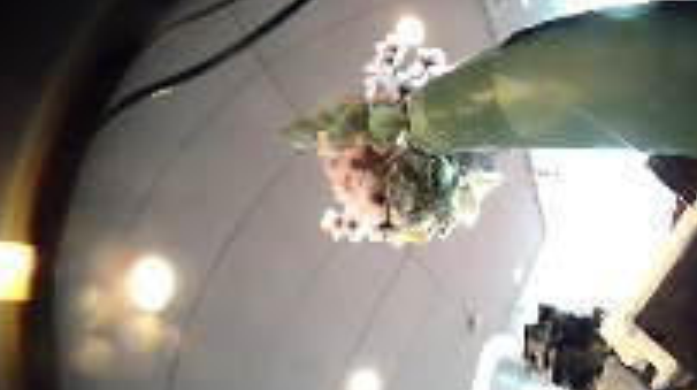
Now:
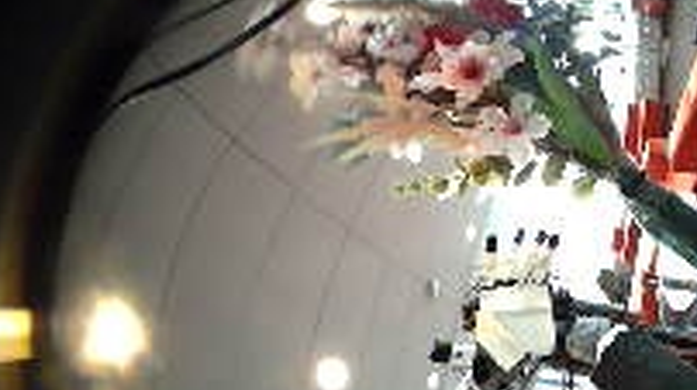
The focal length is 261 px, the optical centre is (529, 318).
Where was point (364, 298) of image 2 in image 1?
[410, 320]
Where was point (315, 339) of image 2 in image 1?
[355, 349]
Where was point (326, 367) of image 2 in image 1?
[359, 378]
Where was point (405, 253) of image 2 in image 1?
[455, 284]
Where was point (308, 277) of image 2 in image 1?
[362, 290]
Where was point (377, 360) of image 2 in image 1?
[410, 382]
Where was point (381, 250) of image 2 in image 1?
[434, 277]
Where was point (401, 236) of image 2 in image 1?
[455, 267]
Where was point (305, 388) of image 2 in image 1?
out of view
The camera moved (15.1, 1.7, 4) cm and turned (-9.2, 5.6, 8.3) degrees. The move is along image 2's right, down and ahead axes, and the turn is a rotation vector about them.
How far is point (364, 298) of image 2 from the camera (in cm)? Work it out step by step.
Match in image 1: (410, 320)
Lens distortion: too large to triangulate
Estimated depth ≈ 196.9 cm
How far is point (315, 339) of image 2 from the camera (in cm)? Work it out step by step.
Match in image 1: (355, 349)
Lens distortion: too large to triangulate
Estimated depth ≈ 154.7 cm
